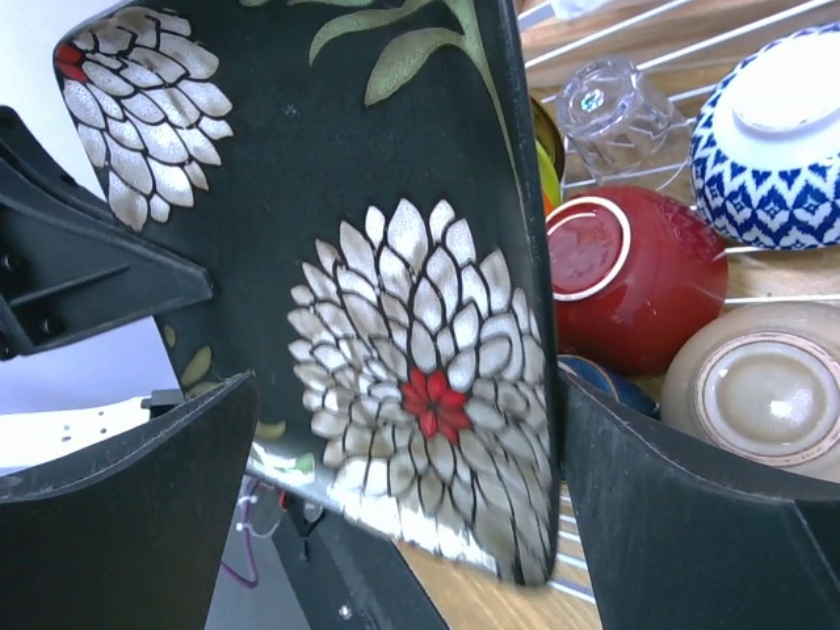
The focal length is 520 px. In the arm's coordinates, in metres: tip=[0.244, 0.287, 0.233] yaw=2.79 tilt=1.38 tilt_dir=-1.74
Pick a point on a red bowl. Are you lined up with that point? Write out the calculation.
Red bowl: at (639, 268)
Going straight down, the gripper lands at: (449, 399)
Error right in the image ≈ 0.030 m
Error up in the image ≈ 0.083 m
Image right, in the arm's axes = (cos(yaw), sin(yaw)) = (cos(2.79), sin(2.79)) = (-0.939, 0.344)
Image up, in the arm's axes = (-sin(yaw), cos(yaw)) = (-0.344, -0.939)
Move = error right * image right + error up * image up = 0.030 * (-0.939, 0.344) + 0.083 * (-0.344, -0.939) = (-0.057, -0.068) m
New position = tip + move = (0.244, 0.287) + (-0.057, -0.068) = (0.187, 0.219) m
Distance to move = sqrt((-0.057)^2 + (-0.068)^2) = 0.089 m
Lined up (within 0.02 m)? 0.089 >= 0.02, so no
